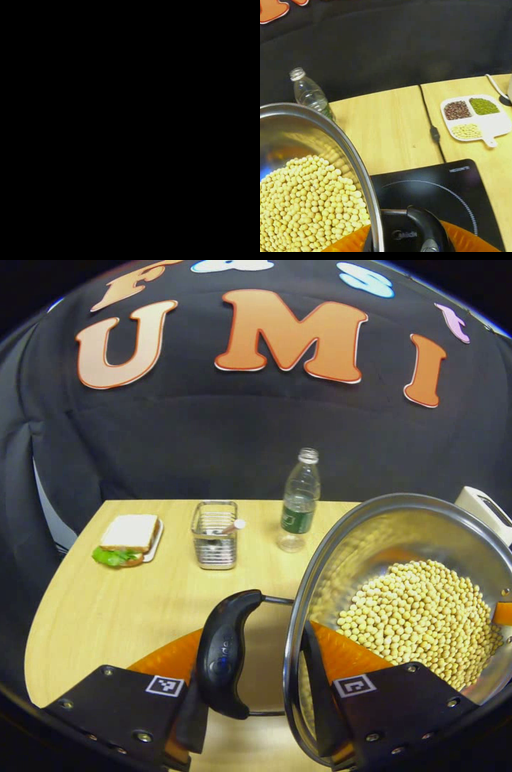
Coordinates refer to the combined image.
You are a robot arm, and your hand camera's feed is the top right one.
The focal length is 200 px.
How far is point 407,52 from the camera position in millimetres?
574

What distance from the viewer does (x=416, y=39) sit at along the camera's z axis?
1.771 ft

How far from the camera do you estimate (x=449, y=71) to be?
62.0 cm

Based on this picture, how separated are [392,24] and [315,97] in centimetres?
32.7

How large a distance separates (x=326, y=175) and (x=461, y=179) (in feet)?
0.69

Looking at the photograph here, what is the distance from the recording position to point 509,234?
0.22m

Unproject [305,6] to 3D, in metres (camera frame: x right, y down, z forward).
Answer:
(-0.238, -0.392, 0.432)

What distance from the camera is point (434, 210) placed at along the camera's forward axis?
0.26 metres

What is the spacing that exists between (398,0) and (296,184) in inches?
21.49

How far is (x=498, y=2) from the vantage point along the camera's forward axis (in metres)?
0.41

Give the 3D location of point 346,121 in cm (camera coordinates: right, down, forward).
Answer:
(-11.4, -1.5, 55.5)

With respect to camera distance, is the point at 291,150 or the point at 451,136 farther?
the point at 451,136

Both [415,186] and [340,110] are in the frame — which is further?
[340,110]

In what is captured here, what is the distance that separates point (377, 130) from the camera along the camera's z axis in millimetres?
497

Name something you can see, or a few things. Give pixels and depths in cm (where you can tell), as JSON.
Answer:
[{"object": "cable", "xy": [433, 129]}, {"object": "black induction cooktop", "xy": [437, 189], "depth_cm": 28.6}, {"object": "pot", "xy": [266, 152], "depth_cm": 21.3}]

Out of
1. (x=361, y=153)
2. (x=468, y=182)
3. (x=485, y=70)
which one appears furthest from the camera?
(x=485, y=70)

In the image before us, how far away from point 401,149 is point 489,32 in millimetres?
502

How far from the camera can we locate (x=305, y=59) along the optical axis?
22.45 inches
